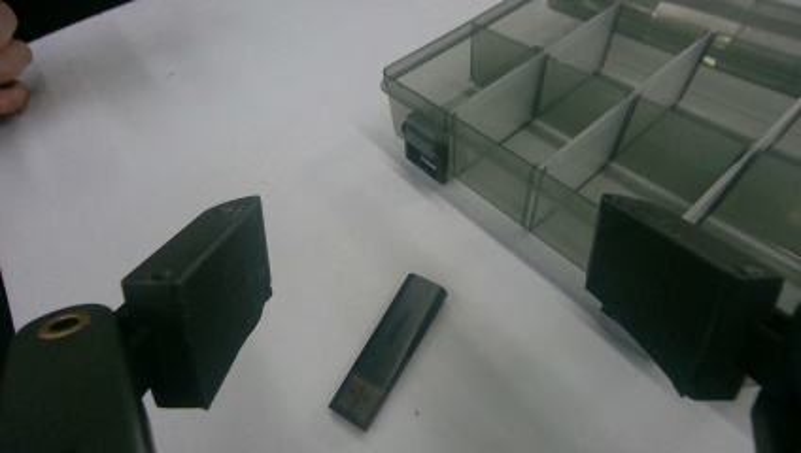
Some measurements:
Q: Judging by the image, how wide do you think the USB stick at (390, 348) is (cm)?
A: 1.7 cm
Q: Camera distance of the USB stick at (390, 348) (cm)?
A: 15.3 cm
